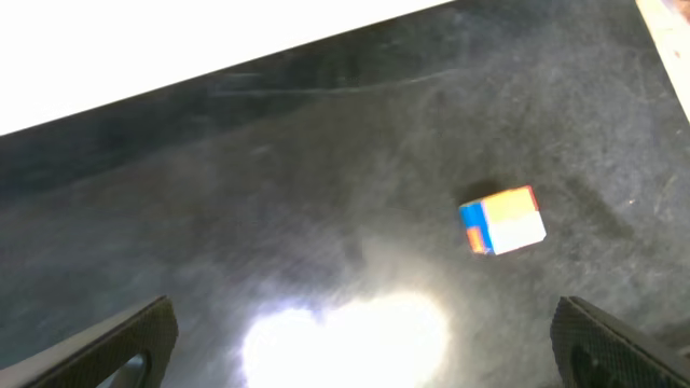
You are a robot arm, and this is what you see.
<question>Find the true width of the small cube.
(1) 4.9 centimeters
(2) 3.4 centimeters
(3) 6.9 centimeters
(4) 9.8 centimeters</question>
<answer>3</answer>
<question>Give me the depth of the small cube.
(1) 47.6 centimeters
(2) 23.8 centimeters
(3) 67.4 centimeters
(4) 33.6 centimeters</question>
<answer>4</answer>
